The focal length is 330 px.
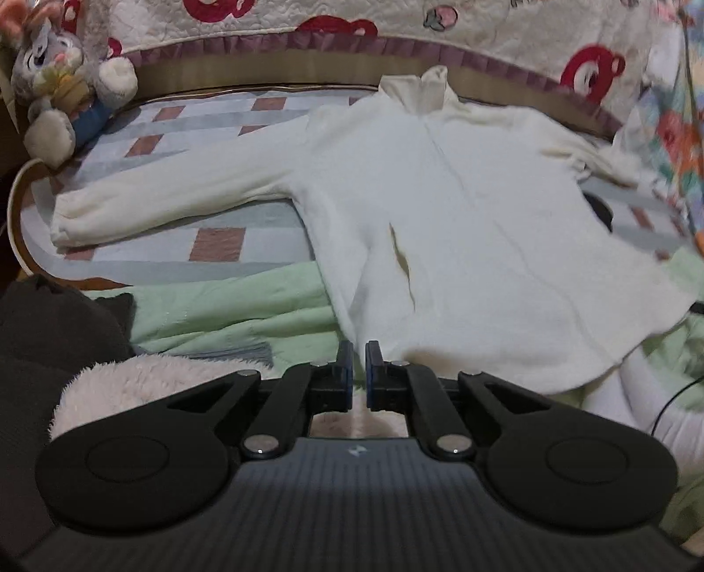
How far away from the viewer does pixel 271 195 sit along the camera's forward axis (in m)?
0.43

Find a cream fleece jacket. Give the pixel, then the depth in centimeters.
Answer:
[462, 219], 42.5 centimeters

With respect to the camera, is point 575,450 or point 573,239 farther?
point 573,239

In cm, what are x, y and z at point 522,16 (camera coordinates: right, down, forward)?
(39.0, -59.9, 50.9)

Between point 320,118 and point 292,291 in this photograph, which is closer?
point 292,291

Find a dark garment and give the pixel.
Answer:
(44, 334)

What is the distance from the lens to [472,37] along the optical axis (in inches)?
22.72

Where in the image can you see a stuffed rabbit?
[61,79]

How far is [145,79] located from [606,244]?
42.62 inches

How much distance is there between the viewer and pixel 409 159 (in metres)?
0.50

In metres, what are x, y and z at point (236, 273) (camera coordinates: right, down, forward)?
(-0.139, 0.000, 0.367)

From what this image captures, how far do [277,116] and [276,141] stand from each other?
0.453 ft

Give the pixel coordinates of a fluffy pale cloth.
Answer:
(145, 383)

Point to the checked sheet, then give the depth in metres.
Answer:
[219, 246], 0.390 metres

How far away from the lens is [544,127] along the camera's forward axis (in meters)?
0.59

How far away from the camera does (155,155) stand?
1.653 feet

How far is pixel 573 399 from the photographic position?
0.29 meters

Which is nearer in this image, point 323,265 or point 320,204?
point 323,265

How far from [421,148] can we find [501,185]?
0.485 ft

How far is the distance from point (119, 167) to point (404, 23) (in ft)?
2.18

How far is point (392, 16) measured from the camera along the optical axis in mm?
554

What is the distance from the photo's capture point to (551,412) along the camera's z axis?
0.06 m
